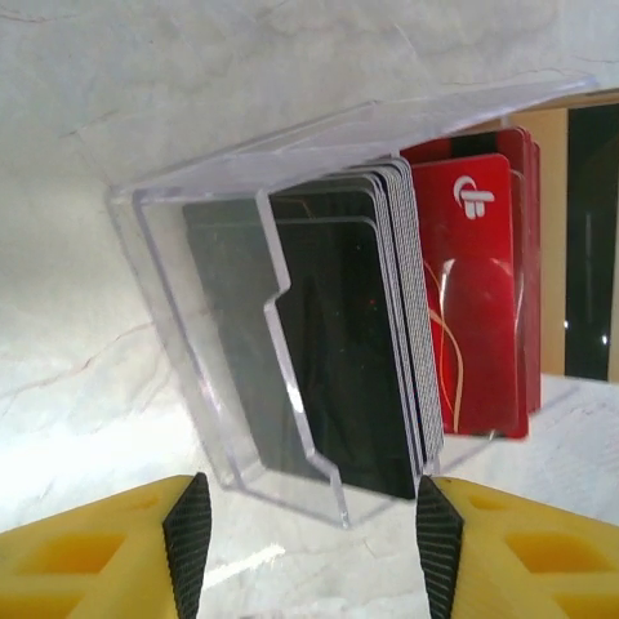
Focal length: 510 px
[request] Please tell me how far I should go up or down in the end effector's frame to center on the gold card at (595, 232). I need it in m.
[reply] up: 0.031 m
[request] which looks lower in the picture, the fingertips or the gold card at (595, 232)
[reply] the fingertips
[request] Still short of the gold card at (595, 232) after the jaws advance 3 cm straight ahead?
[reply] yes
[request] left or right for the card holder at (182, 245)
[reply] left
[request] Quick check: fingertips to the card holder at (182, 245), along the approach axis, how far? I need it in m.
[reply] 0.068 m
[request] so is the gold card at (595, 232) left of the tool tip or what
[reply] no
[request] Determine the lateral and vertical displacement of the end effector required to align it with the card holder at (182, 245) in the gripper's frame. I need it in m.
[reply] left: 0.036 m and up: 0.026 m
